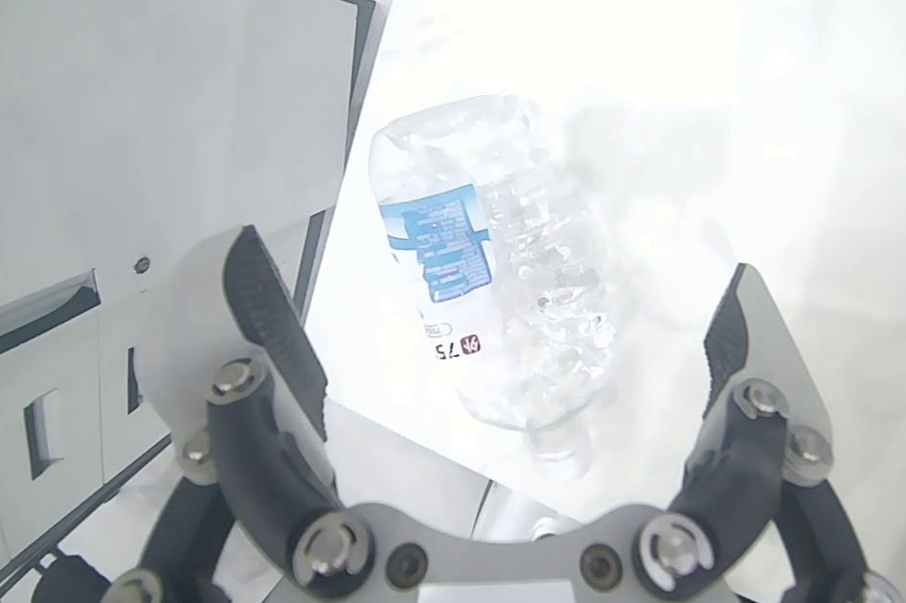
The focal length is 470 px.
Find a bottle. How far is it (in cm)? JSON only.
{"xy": [492, 234], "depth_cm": 18.6}
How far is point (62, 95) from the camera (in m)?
0.369
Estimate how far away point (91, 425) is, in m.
0.565
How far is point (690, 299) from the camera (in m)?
0.227
